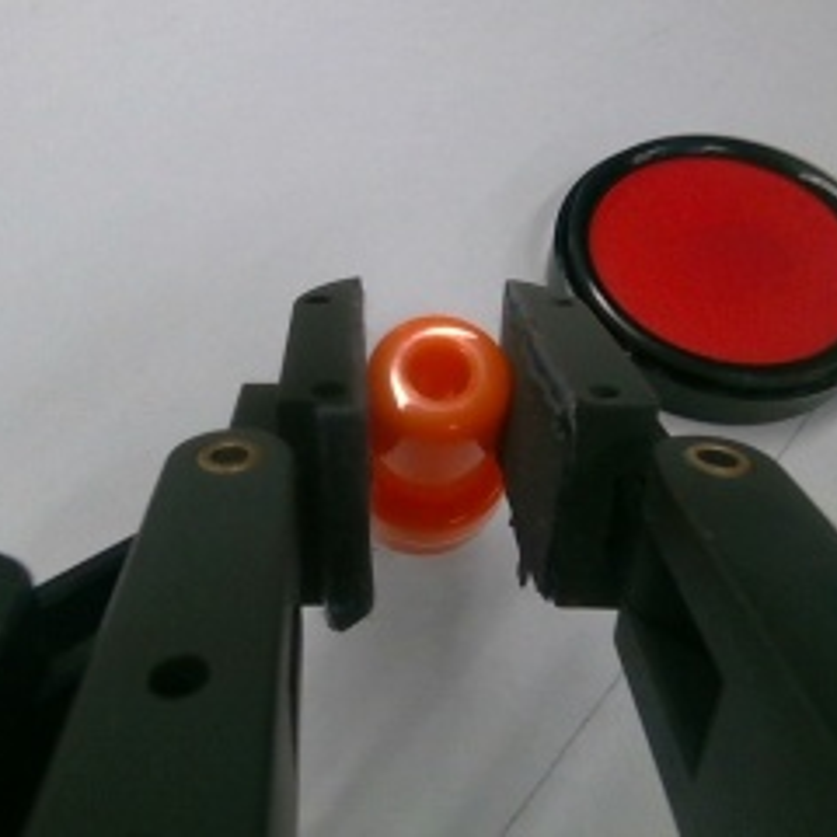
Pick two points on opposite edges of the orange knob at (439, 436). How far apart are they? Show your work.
Physical span ≈ 3.5 cm
Endpoints: (439, 319), (439, 552)
Apparent span = 552 - 319 = 233 px
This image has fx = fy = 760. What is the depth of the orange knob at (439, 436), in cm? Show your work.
Distance = focal length · physical span / apparent span = 760 · 3.5 / 233 = 11.4 cm
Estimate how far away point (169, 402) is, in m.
0.15
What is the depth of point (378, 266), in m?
0.17
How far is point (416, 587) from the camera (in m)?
0.13
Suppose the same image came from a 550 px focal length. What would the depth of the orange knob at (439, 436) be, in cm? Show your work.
Distance = focal length · physical span / apparent span = 550 · 3.5 / 233 = 8.3 cm
